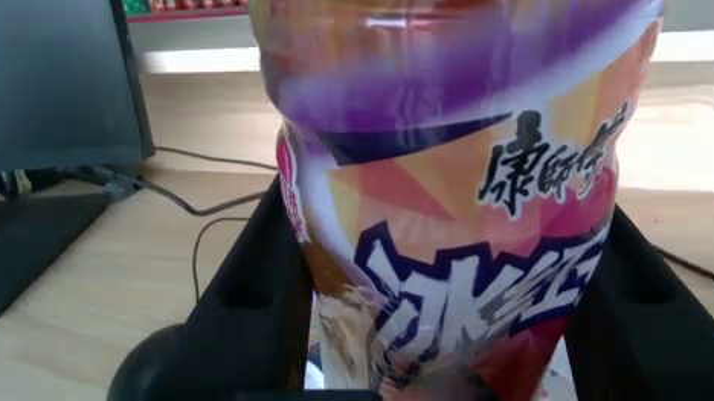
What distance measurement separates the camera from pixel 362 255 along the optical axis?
0.253 ft

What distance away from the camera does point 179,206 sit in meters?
0.573

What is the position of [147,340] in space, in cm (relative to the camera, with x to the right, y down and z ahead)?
(-14.1, 9.4, 35.6)

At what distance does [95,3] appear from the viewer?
15.24 inches

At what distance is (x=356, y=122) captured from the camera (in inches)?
2.56

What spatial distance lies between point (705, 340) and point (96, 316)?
46.1cm

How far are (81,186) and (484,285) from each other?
652 millimetres

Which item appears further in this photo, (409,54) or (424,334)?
(424,334)

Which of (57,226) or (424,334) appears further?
(57,226)

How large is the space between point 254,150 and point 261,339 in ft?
1.692

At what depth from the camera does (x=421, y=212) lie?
0.228ft

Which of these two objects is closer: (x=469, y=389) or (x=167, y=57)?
(x=469, y=389)

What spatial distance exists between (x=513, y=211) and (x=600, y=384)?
36 mm

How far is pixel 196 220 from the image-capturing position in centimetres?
54.3

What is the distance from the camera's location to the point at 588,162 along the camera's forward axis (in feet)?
0.221

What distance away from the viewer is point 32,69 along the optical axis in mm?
414

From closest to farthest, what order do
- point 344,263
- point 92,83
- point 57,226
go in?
point 344,263, point 92,83, point 57,226

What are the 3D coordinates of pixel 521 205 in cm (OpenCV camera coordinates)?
(2.2, 0.1, 6.8)

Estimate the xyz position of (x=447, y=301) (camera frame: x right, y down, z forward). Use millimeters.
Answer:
(14, 15, 77)

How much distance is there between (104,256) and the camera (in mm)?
514

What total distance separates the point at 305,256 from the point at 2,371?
1.376 feet

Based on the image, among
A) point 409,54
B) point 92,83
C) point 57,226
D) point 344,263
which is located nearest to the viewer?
point 409,54

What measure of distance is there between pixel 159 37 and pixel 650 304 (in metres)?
0.451
